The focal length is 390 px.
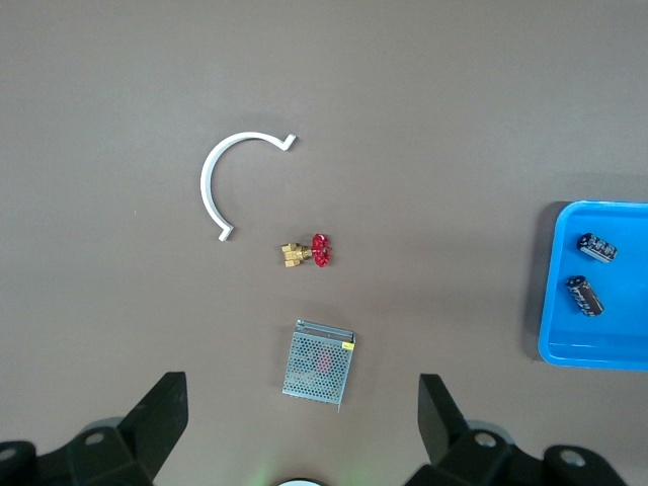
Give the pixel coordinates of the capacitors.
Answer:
(585,296)

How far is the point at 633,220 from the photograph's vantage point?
1.996 ft

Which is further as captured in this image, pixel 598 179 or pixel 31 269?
pixel 31 269

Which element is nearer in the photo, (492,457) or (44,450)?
(492,457)

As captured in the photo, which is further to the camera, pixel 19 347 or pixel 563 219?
pixel 19 347

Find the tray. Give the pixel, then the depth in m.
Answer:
(562, 304), 0.633 m

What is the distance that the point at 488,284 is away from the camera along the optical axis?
0.637m

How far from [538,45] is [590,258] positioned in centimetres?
33.9

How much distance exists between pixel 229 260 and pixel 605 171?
0.611 m

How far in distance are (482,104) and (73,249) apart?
70.1cm

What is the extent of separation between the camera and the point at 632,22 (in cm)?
56.6

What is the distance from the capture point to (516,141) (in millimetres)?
599

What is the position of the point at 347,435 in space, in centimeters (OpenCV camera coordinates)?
(3.6, 33.3, 69.0)

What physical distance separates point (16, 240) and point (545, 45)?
89.7 cm

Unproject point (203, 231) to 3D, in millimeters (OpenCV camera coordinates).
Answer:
(-203, -26, 641)

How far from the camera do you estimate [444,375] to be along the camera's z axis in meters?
0.665

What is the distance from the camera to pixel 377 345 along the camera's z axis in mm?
661

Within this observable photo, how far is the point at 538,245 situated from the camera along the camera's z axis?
0.624m

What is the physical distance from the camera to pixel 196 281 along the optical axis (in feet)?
2.152
